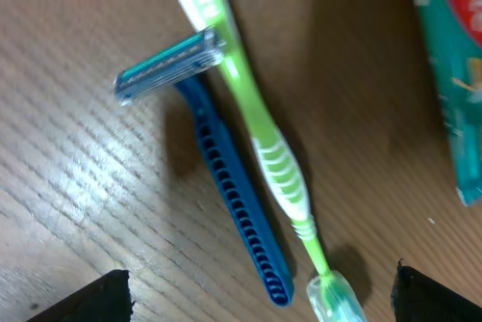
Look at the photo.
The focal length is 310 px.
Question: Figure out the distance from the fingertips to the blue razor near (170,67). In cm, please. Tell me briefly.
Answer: 7.3 centimeters.

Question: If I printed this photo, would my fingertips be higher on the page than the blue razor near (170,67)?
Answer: No.

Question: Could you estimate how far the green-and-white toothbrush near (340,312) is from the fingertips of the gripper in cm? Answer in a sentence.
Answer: I'd put it at 6.0 centimeters.

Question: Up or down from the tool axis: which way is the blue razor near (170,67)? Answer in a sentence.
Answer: Shift up.

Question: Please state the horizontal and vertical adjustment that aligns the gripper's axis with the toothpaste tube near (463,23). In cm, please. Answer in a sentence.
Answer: Jog 7.1 centimeters right and 7.2 centimeters up.

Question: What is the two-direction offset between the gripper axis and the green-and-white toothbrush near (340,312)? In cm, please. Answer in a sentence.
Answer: It's 3.7 centimeters right and 4.0 centimeters down.

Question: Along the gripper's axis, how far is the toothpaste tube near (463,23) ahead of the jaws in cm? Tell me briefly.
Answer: 4.5 centimeters more.

